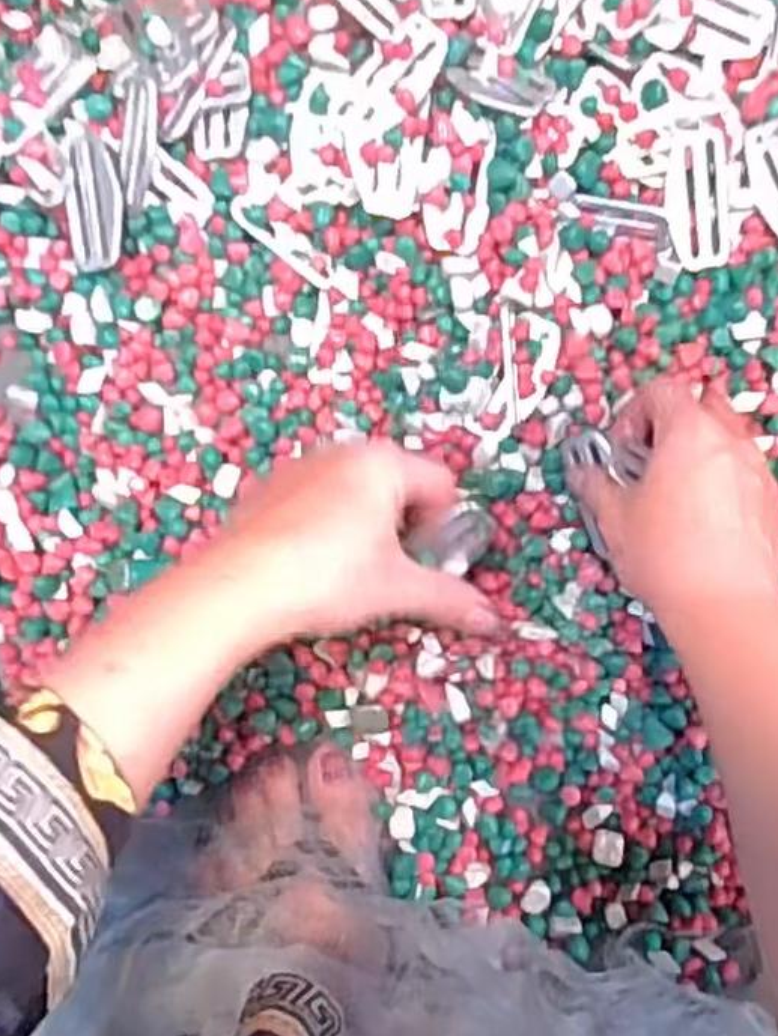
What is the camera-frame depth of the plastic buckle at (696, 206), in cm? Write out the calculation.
Edge pixels: (693, 127), (698, 272)
Physical span parallel to the image plane ≈ 6.8 cm
Span in the image = √((698 − 693)² + (272 − 127)²) = 145 px
Focal length ≈ 980 px
Distance from the camera = focal length × physical span / span in the image = 980 × 6.8 / 145 = 46.0 cm
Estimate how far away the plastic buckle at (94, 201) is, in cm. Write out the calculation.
Edge pixels: (85, 128), (95, 273)
Physical span parallel to the image plane ≈ 6.7 cm
Span in the image = √((95 − 85)² + (273 − 128)²) = 145 px
Distance from the camera = focal length × physical span / span in the image = 980 × 6.7 / 145 = 45.3 cm
